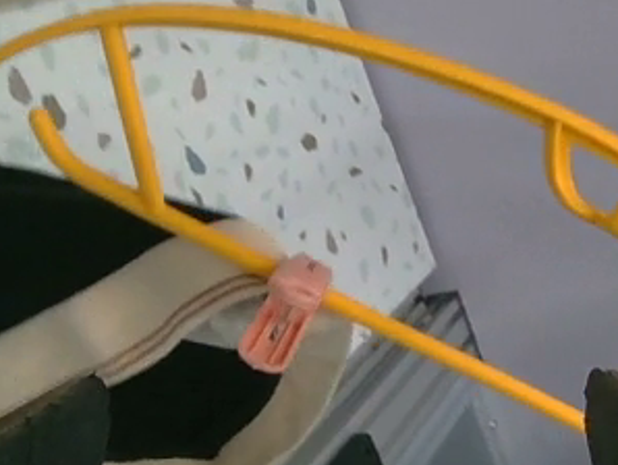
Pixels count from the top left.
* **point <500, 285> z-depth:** 738 millimetres
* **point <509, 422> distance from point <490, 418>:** 22 millimetres
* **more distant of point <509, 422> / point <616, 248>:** point <509, 422>
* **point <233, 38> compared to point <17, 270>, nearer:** point <17, 270>
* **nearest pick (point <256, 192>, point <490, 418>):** point <256, 192>
